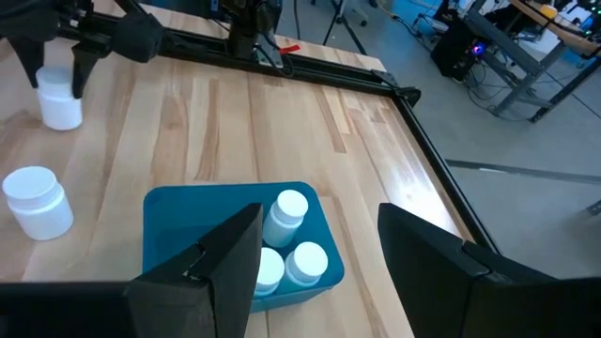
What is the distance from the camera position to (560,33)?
8.524 ft

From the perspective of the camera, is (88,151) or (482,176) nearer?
(88,151)

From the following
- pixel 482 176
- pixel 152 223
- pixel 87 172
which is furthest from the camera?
pixel 482 176

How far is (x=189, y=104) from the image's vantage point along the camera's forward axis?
19.31 inches

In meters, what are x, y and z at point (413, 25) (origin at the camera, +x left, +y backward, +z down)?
(-1.585, -4.196, -1.971)

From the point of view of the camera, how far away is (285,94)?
23.41 inches

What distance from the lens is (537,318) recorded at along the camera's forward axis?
47 millimetres

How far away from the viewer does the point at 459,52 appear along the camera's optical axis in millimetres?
3220

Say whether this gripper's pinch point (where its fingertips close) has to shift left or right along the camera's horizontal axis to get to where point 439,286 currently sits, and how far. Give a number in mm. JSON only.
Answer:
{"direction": "right", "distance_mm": 23}

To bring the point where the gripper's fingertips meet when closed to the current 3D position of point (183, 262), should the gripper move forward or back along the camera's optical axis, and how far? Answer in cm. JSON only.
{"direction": "back", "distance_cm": 4.6}

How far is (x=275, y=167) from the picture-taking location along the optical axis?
463mm

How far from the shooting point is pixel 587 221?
2.33 meters

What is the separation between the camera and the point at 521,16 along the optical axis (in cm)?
316.0

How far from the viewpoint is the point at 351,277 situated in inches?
15.03

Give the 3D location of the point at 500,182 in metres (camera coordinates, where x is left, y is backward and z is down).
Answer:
(-1.533, -2.309, 0.110)

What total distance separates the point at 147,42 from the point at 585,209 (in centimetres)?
328.5

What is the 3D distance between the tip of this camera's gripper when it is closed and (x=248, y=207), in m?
0.03

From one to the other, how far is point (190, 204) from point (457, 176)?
2247 mm

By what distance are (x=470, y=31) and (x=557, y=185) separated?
1.72m

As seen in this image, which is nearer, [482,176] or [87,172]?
[87,172]

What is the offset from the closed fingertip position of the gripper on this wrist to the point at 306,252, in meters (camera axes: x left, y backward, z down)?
(0.003, -0.190, 0.064)

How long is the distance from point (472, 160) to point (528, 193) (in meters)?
0.48

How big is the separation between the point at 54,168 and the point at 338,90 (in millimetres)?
518

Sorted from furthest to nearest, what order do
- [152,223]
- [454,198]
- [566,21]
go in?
1. [566,21]
2. [454,198]
3. [152,223]

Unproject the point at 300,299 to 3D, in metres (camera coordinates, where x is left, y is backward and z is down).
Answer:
(-0.001, -0.312, 0.134)

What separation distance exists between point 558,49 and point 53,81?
353.0 centimetres

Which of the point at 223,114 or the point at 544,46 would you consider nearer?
the point at 223,114
